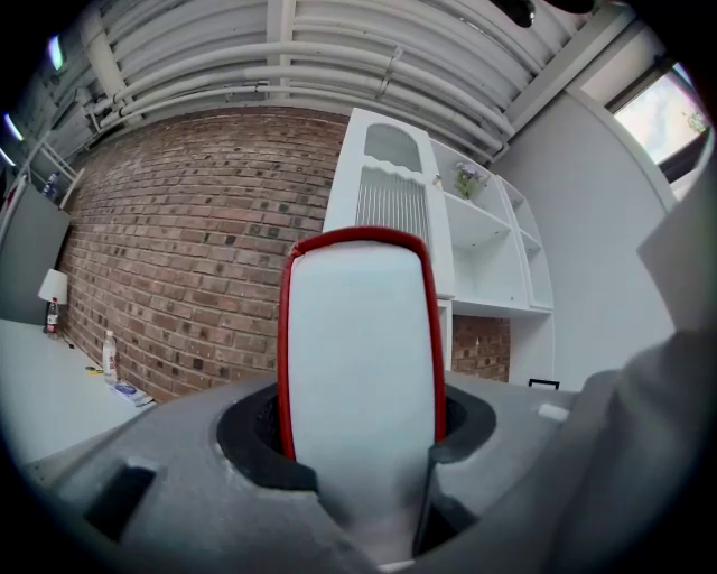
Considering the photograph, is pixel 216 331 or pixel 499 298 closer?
pixel 216 331

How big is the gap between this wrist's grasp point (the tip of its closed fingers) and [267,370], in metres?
0.547

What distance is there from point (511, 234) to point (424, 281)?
0.767 m

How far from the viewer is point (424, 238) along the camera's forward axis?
0.369 meters

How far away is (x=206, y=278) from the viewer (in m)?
0.504

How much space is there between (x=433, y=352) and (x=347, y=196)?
35.3cm

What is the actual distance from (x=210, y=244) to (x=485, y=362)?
1370 mm

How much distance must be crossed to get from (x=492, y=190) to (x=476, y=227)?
28.9cm

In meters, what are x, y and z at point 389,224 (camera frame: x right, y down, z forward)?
(0.066, -0.130, 0.354)

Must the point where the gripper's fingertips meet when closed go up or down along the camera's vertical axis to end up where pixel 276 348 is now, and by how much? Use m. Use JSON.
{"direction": "down", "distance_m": 0.161}

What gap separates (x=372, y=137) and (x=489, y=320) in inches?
38.61

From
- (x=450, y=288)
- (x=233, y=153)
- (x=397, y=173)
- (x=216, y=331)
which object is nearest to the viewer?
(x=450, y=288)

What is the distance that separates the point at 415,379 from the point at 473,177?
0.835m

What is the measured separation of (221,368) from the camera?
453 millimetres

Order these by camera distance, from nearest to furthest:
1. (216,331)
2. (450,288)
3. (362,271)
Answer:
1. (362,271)
2. (450,288)
3. (216,331)

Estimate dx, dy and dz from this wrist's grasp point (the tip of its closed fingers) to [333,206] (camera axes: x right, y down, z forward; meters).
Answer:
(-0.060, -0.209, 0.211)

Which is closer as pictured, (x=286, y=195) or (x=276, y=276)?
(x=276, y=276)

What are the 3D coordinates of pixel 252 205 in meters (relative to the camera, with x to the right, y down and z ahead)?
(-0.448, -0.331, 0.607)

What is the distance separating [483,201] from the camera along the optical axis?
0.667 m

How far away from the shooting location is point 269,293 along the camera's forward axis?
1.816 feet

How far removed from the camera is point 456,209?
1.613 ft

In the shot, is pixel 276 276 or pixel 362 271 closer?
pixel 362 271

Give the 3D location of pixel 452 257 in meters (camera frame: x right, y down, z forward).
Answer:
(0.218, -0.063, 0.366)

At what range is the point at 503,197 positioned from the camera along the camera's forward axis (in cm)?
56.6

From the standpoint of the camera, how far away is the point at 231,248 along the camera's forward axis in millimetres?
551

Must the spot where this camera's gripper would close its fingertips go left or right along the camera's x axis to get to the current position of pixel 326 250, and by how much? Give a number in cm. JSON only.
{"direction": "left", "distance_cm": 2.2}

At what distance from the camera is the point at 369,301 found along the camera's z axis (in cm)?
6.3
